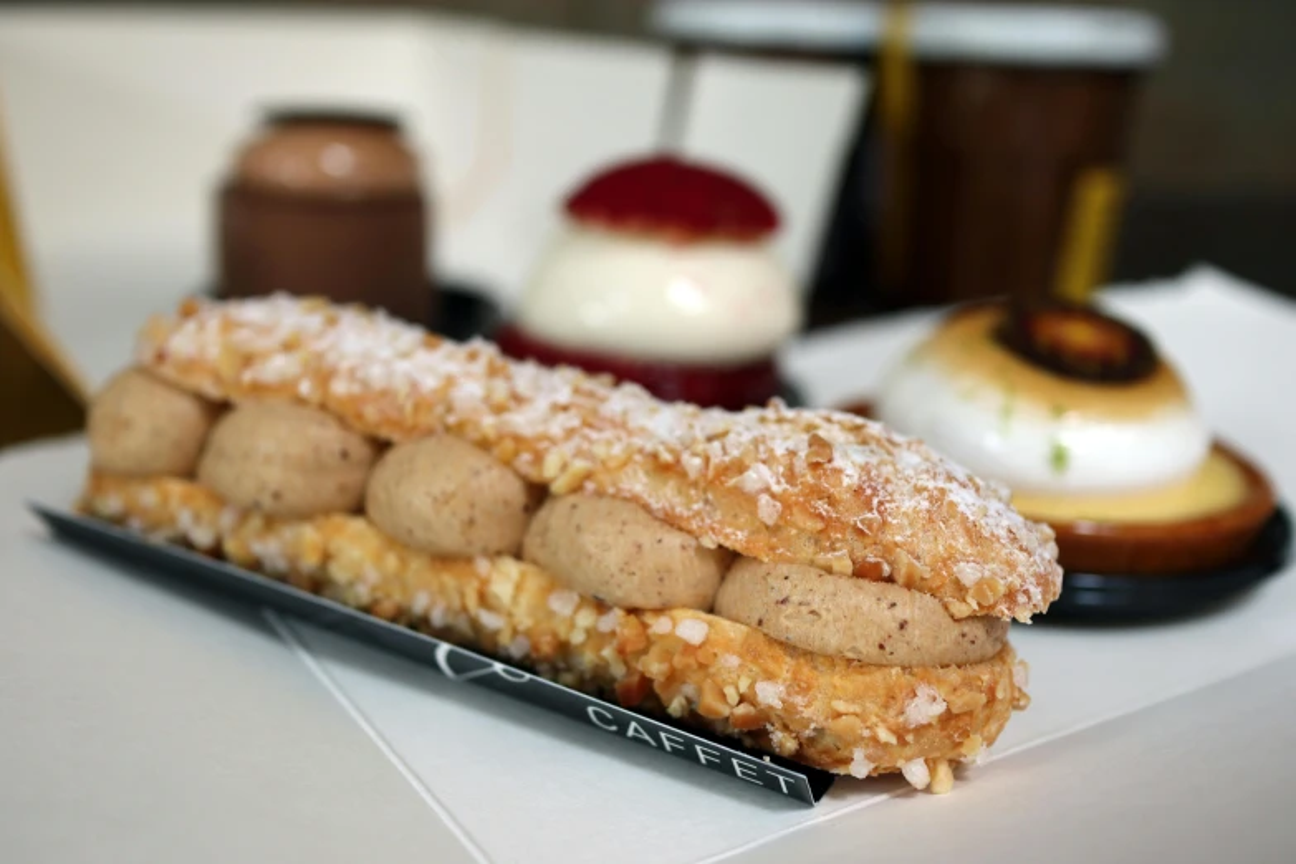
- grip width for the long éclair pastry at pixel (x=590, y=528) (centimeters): 4
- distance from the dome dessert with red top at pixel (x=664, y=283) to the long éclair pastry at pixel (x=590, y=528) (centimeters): 11
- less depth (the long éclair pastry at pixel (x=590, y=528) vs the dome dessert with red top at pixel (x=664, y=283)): long éclair pastry
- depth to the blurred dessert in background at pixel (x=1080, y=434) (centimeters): 32
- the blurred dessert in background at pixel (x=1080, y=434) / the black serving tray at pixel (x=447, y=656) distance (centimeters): 11
